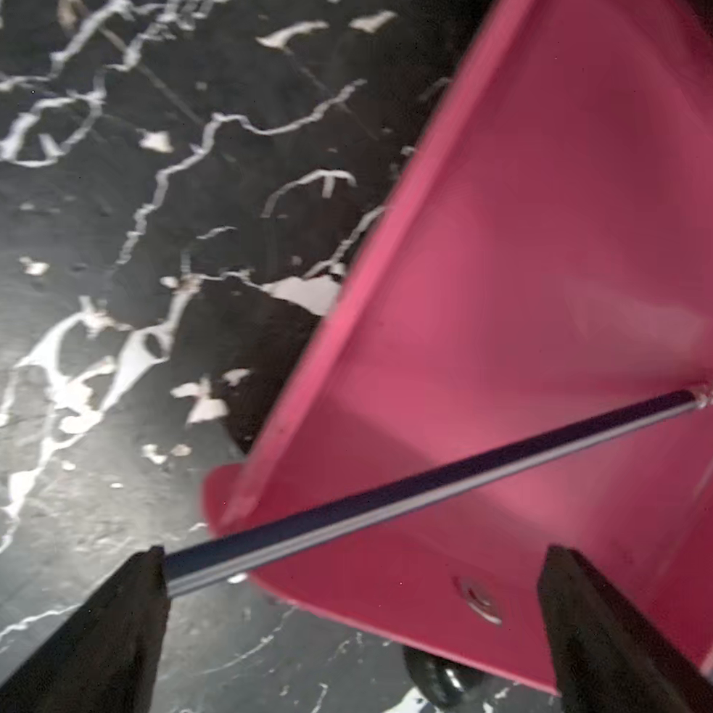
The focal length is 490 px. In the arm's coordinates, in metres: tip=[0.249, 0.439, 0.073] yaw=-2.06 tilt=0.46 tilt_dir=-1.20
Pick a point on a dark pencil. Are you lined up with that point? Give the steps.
Dark pencil: at (435, 481)
Spot straight below the gripper: (346, 544)
Offset right in the picture ≈ 0.023 m
Offset up in the picture ≈ 0.008 m
Picture right, in the arm's axes = (cos(yaw), sin(yaw)) = (cos(-2.06), sin(-2.06)) = (-0.470, -0.883)
Picture up, in the arm's axes = (-sin(yaw), cos(yaw)) = (0.883, -0.470)
Move = offset right × picture right + offset up × picture up = 0.023 × (-0.470, -0.883) + 0.008 × (0.883, -0.470) = (-0.004, -0.024) m
Target = tip + move = (0.249, 0.439) + (-0.004, -0.024) = (0.245, 0.415) m
Length of the move = √((-0.004)² + (-0.024)²) = 0.024 m
Lined up (within 0.02 m)? 0.024 ≥ 0.02, so no
